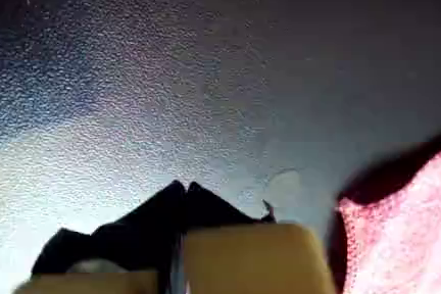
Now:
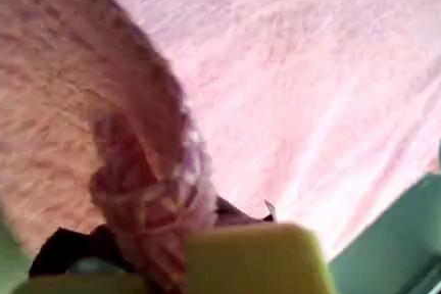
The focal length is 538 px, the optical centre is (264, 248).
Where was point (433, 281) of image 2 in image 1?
out of view
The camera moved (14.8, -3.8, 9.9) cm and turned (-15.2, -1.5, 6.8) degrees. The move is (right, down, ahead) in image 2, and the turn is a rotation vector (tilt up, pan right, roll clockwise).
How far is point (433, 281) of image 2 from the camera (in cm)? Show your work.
In image 1: out of view, so can't triangulate
Depth by eye ≈ 70.2 cm
